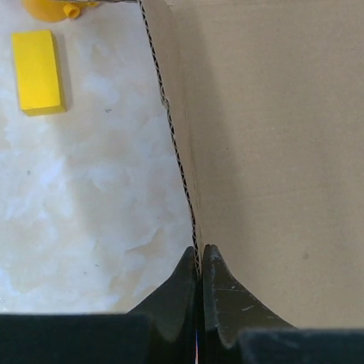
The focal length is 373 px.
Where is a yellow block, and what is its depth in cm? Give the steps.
Pixel: (40, 59)
Edge pixels: (32, 31), (43, 114)
Apparent size = sqrt((43 - 32)^2 + (114 - 31)^2) = 84 px
Physical size: about 5.2 cm
Distance from the camera = focal length * physical size / apparent size = 373 * 5.2 / 84 = 23.1 cm
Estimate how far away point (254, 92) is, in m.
0.21
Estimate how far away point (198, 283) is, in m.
0.10
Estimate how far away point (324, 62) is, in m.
0.21
